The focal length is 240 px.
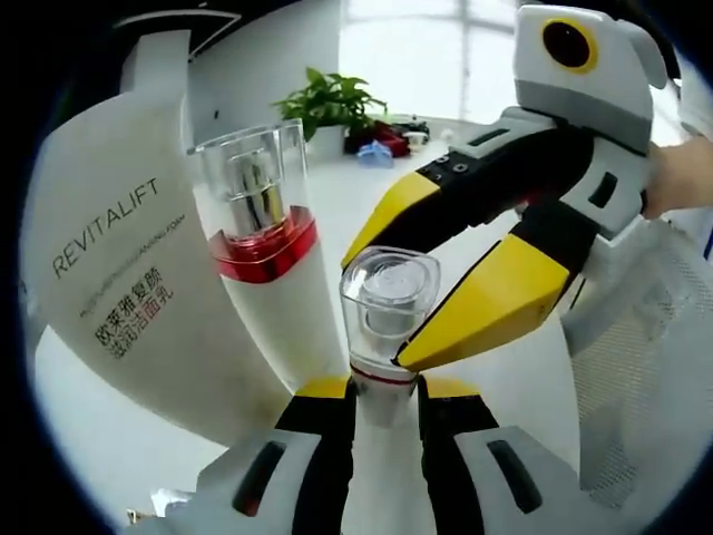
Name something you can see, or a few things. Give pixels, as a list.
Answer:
- big white tube marked REVITALIFT [117,263]

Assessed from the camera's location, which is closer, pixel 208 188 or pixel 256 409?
pixel 208 188

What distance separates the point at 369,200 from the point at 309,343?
1.241 ft

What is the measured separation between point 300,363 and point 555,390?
0.199m

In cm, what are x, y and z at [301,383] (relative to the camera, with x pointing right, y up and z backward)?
(-4.3, -6.0, -11.4)

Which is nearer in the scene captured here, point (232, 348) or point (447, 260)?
point (232, 348)

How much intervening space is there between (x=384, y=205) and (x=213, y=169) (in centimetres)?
6.2

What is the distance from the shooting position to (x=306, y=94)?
0.628 meters

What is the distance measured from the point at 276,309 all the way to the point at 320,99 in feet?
2.846

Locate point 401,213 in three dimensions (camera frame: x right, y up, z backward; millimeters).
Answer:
(8, 21, -80)

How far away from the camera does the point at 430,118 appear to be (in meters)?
1.688

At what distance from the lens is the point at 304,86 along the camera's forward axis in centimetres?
165.4

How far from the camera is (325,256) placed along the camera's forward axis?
0.287 m

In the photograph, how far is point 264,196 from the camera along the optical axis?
0.067 m

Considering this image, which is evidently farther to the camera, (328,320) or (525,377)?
(525,377)

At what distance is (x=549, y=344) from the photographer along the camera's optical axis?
6.99 inches

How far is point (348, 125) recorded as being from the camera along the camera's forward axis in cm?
71.2

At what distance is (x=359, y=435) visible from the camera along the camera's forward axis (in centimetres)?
13.0
